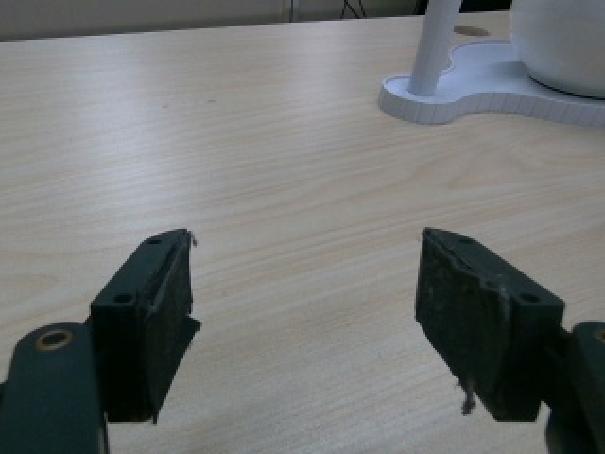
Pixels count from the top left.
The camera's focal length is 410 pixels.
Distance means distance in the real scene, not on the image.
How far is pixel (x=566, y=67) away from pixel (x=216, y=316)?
29.7 centimeters
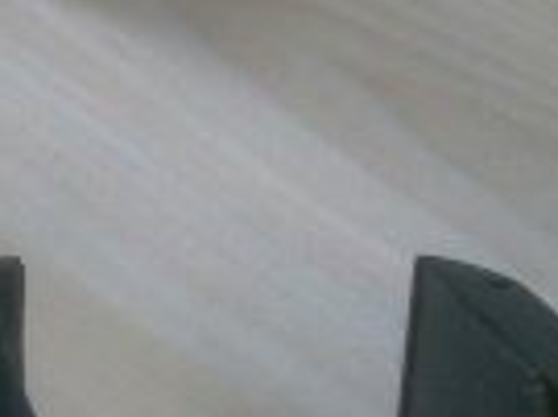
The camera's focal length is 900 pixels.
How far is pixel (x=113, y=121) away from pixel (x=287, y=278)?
4.5 centimeters
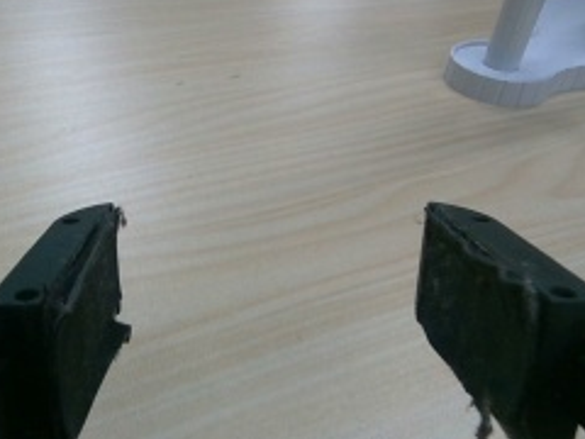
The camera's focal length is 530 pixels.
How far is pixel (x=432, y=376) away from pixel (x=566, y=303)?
10.1 centimeters
